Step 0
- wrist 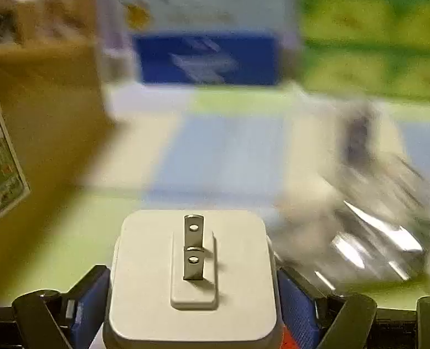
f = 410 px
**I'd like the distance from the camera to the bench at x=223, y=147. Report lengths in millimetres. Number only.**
500

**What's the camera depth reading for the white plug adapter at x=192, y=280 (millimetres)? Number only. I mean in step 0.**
122

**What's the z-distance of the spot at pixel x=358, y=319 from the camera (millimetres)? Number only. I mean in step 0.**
83

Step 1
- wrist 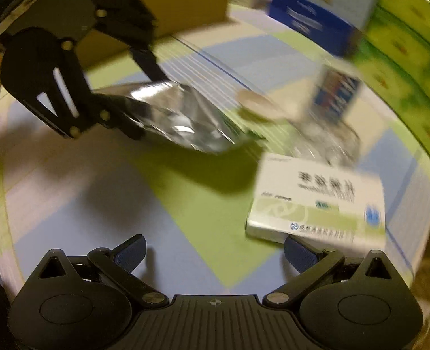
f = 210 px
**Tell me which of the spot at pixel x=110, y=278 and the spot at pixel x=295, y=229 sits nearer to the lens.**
spot at pixel x=110, y=278

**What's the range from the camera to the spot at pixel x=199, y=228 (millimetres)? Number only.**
165

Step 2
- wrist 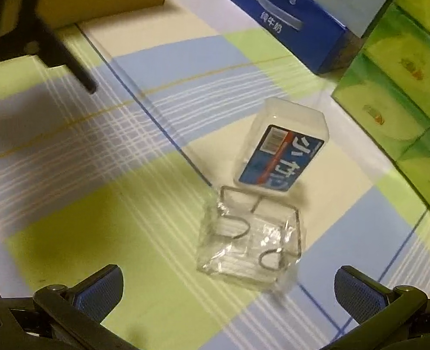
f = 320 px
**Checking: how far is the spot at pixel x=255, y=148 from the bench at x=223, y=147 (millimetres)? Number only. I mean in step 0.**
39

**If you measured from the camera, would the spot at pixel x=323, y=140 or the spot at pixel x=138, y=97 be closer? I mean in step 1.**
spot at pixel x=138, y=97

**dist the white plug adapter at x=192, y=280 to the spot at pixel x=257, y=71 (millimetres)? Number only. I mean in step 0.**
528

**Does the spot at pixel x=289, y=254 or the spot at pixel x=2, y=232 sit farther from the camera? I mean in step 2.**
spot at pixel x=289, y=254

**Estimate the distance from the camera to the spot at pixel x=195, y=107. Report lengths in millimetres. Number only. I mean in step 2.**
336

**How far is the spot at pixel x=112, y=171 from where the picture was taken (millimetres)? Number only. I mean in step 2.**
265

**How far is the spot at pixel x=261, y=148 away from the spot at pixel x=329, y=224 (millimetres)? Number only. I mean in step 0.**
194

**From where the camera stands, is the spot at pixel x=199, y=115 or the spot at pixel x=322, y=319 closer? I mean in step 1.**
spot at pixel x=322, y=319

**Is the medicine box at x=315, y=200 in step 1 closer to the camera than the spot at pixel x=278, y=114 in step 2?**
Yes.

